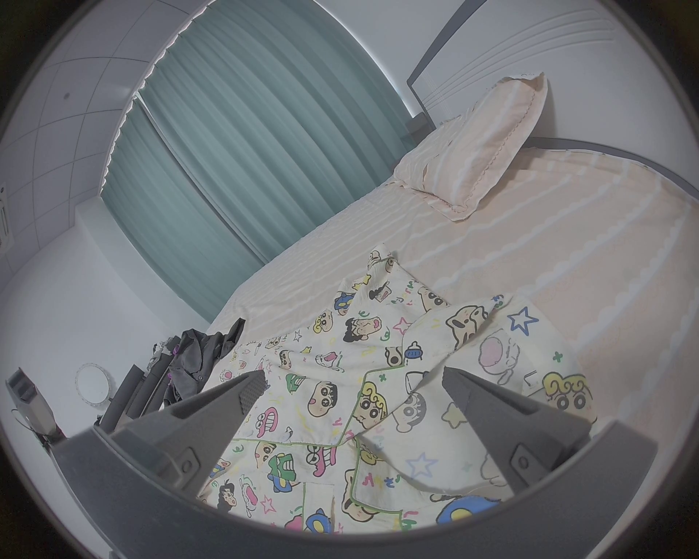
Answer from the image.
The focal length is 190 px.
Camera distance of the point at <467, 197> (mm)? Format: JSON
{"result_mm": 330}

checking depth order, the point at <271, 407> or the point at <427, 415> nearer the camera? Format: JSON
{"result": "point at <427, 415>"}

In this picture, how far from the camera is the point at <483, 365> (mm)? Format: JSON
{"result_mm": 130}

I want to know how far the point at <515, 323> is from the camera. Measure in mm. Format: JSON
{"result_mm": 120}

